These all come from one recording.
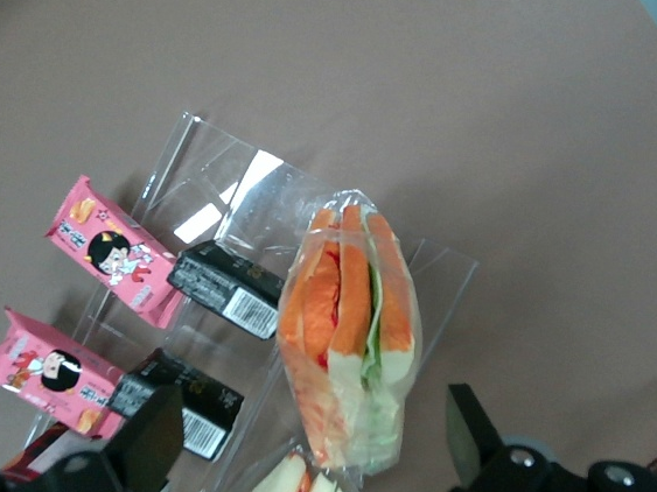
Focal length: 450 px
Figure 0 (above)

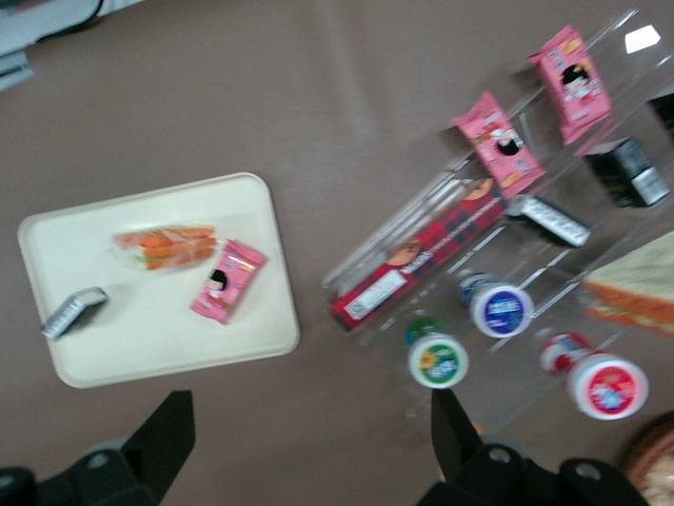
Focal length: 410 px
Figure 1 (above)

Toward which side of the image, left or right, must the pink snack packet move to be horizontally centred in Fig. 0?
right
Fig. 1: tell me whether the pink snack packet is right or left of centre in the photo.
right
